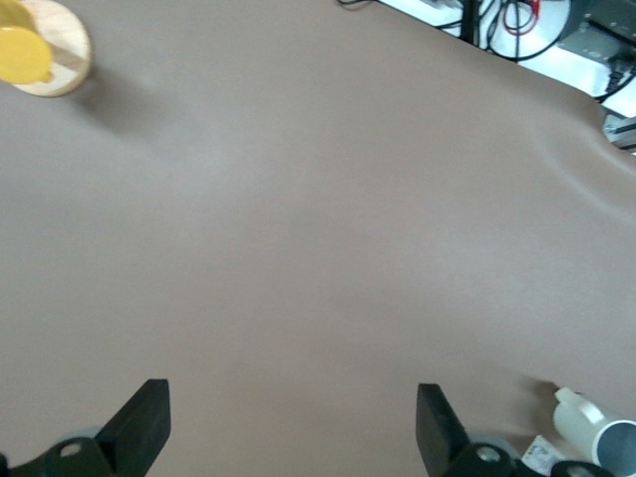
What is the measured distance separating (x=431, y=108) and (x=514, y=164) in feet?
0.498

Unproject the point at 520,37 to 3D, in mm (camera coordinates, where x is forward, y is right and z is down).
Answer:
(618, 298, -296)

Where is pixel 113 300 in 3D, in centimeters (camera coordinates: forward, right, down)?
(61.8, -30.2, 9.2)

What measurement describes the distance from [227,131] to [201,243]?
167 mm

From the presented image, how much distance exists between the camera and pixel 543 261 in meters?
0.639

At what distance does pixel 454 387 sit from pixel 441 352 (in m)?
0.059

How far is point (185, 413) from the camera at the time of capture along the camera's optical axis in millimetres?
629

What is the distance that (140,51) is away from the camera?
0.605m

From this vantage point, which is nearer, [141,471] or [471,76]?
[141,471]

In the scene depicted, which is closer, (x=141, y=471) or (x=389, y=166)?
(x=141, y=471)

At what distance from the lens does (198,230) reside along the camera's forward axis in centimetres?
61.8

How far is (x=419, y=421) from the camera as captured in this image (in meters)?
0.144

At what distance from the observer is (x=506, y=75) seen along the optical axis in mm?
625

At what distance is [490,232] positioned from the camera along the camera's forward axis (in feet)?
2.080

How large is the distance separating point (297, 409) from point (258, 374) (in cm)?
8.1

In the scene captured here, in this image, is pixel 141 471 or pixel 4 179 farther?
pixel 4 179

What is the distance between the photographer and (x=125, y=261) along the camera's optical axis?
24.28 inches
